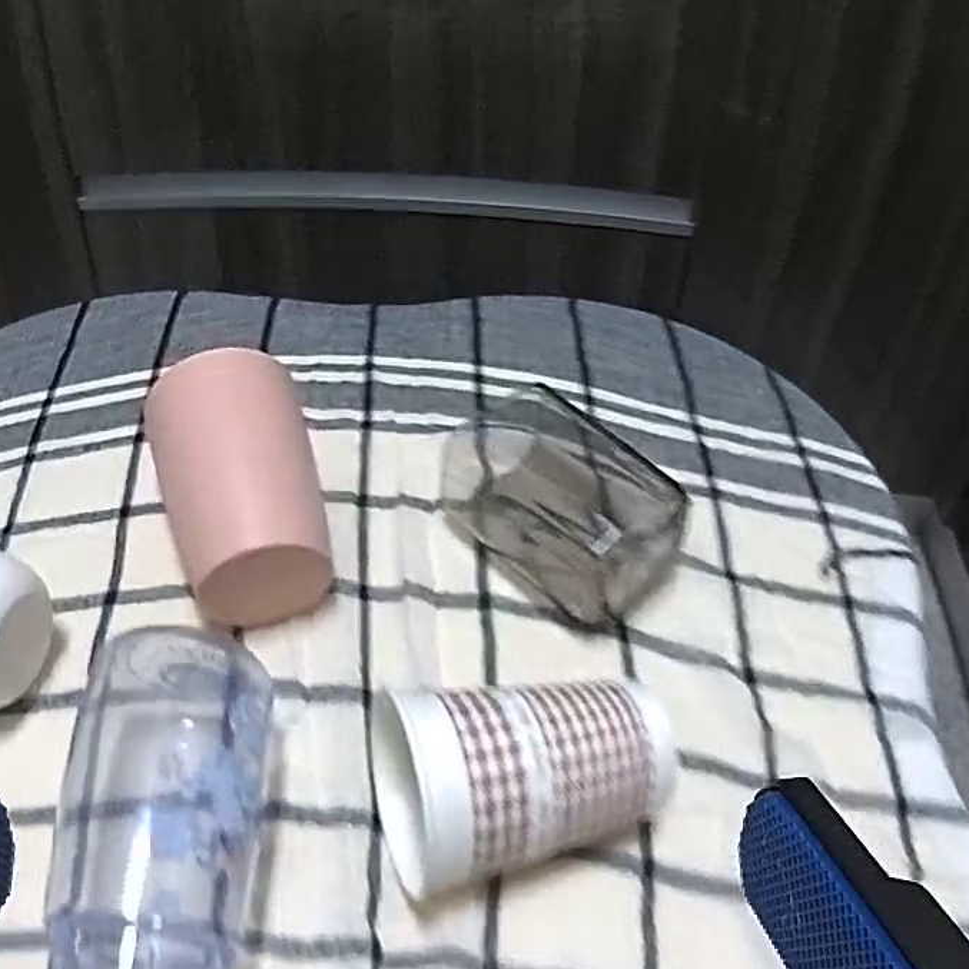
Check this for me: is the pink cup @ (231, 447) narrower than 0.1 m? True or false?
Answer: true
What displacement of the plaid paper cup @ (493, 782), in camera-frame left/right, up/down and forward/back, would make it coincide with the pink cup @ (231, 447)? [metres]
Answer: 0.093 m left, 0.109 m up, 0.097 m forward
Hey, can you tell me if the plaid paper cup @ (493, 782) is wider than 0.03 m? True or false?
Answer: true
